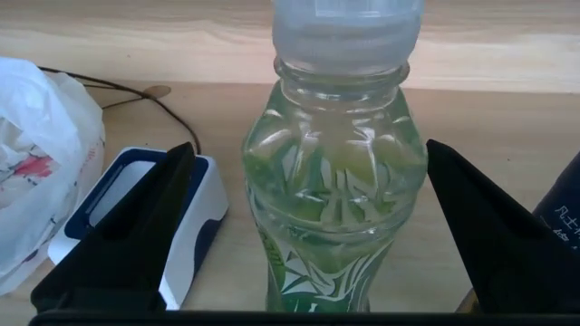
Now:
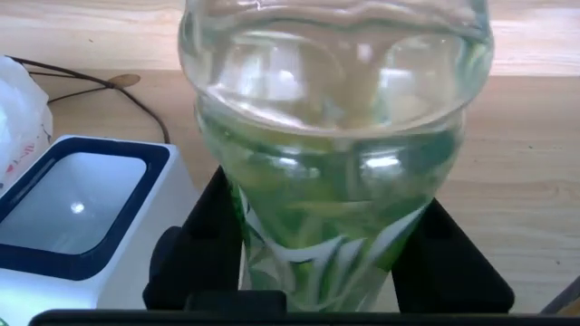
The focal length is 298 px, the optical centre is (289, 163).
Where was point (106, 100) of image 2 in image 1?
[143, 109]
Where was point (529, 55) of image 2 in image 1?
[520, 74]
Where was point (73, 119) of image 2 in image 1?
[118, 127]
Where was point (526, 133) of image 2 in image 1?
[509, 147]
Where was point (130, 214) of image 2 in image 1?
[182, 210]
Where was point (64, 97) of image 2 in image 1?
[108, 106]
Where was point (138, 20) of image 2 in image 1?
[170, 39]
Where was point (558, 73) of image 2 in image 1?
[548, 90]
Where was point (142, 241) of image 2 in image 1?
[190, 230]
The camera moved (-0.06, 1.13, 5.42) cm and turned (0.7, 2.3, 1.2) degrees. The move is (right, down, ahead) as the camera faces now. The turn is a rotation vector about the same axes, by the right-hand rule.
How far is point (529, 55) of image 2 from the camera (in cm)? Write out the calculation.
In image 1: (520, 74)
Lens distortion: small
Without the rotation = (520, 74) rotated by (-0.7, -2.3, -1.2) degrees = (499, 76)
Disparity in x = 499 − 529 = -30 px
Pixels from centre = 499 − 289 = 210 px
Depth = (focal length × move right − pixels from centre × move ahead) / disparity = (298 × (-0.06) − 210 × 5.42) / (-30) = (-17.88 − 1138.2) / (-30) = -1156.08 / (-30) = 38.5 cm
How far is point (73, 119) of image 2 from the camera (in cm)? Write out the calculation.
In image 1: (118, 127)
Lens distortion: small
Without the rotation = (118, 127) rotated by (-0.7, -2.3, -1.2) degrees = (101, 134)
Disparity in x = 101 − 73 = 28 px
Pixels from centre = 101 − 289 = -188 px
Depth = (focal length × move right − pixels from centre × move ahead) / disparity = (298 × (-0.06) − (-188) × 5.42) / 28 = (-17.88 − (-1018.96)) / 28 = 1001.08 / 28 = 35.8 cm
